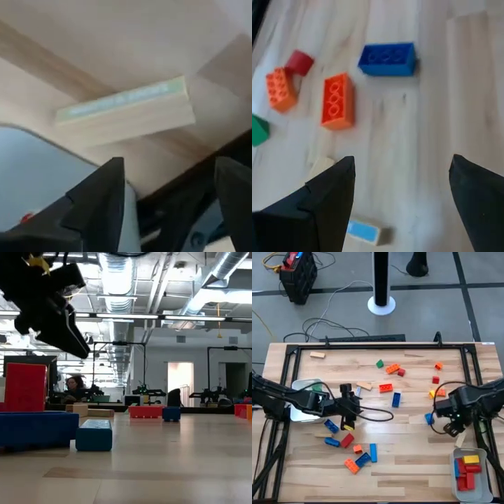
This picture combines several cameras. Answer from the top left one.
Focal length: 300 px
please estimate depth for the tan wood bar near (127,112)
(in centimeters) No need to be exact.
16
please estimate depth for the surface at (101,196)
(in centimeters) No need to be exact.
7
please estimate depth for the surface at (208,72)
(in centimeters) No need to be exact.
15
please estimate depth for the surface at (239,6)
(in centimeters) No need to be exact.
13
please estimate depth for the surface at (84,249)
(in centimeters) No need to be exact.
6
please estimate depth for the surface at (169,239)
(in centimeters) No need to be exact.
19
